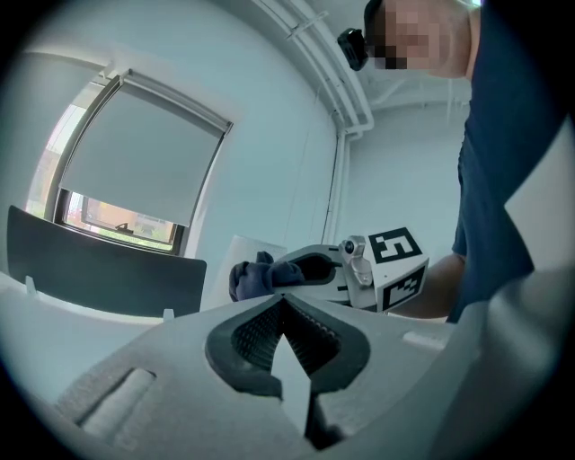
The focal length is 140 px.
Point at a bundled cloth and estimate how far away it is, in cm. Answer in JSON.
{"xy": [252, 278], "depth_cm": 13.2}
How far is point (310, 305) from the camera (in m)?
0.081
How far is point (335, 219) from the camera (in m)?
1.252
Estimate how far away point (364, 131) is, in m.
1.441
